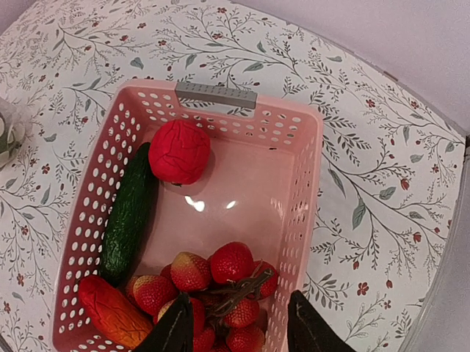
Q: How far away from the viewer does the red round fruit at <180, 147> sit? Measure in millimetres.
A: 229 millimetres
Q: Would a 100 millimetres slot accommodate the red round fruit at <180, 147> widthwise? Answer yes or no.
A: yes
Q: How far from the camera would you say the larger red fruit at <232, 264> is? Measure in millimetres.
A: 190 millimetres
